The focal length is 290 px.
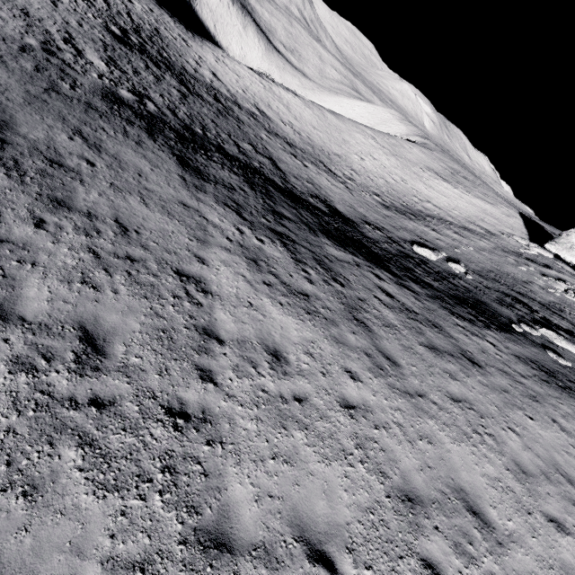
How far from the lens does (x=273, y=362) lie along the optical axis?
24.7 ft

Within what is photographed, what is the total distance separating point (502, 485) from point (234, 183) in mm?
15521

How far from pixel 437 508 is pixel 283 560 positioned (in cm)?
376

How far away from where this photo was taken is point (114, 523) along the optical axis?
426 cm

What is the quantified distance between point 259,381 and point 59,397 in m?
3.85

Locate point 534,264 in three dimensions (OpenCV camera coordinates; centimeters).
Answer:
(2473, -230, 2883)

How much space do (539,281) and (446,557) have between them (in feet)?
89.9

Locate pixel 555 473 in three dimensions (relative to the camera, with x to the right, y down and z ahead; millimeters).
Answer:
(7718, 5365, 8273)

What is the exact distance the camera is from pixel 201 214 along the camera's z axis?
11469mm

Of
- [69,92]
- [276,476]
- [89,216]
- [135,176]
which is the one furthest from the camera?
[69,92]

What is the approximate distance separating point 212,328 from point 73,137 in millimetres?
9613

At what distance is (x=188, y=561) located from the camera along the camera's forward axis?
4.30 meters

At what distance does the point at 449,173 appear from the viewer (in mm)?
48688

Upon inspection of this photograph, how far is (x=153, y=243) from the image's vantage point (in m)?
8.89

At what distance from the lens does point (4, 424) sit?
4.50 metres

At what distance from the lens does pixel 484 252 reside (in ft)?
89.0

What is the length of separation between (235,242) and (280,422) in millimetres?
6888

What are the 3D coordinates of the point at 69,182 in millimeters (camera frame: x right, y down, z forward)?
(-6868, -3299, 9062)

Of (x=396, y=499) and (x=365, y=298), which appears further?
(x=365, y=298)

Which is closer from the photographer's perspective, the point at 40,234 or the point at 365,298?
the point at 40,234

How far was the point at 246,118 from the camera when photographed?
2828 centimetres

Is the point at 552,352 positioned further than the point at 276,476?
Yes

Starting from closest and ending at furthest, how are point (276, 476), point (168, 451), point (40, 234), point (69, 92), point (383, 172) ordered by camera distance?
1. point (168, 451)
2. point (276, 476)
3. point (40, 234)
4. point (69, 92)
5. point (383, 172)
